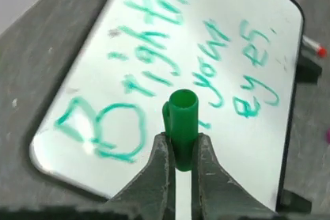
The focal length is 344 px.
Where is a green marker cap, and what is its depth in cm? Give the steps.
Pixel: (181, 117)
Edges: (165, 130), (198, 130)
Apparent size = 198 - 165 = 33 px
Physical size ≈ 1.3 cm
Distance from the camera = focal length × physical size / apparent size = 344 × 1.3 / 33 = 13.6 cm
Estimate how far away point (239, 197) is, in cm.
8.3
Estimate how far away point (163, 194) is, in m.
0.086
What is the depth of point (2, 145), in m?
0.443
